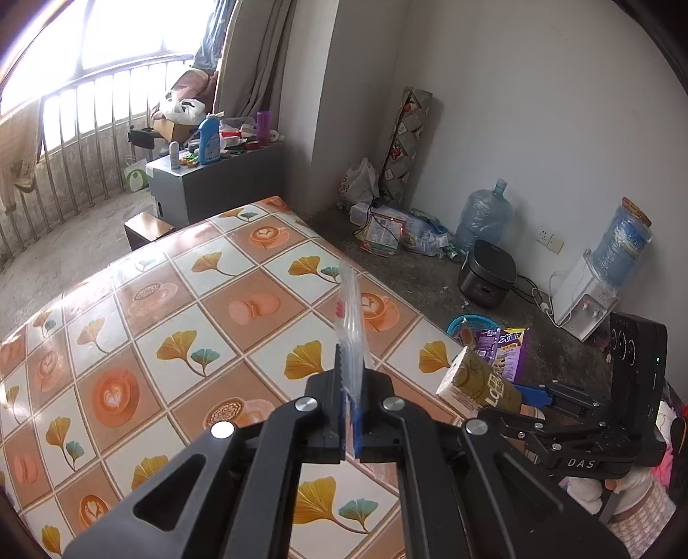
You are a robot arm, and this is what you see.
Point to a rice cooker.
column 486, row 280
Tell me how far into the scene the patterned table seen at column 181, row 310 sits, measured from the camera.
27.2 centimeters.
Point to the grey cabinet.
column 215, row 181
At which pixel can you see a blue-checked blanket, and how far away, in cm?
This photo doesn't show any blue-checked blanket.
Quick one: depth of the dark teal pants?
No dark teal pants in view, so I can't say.
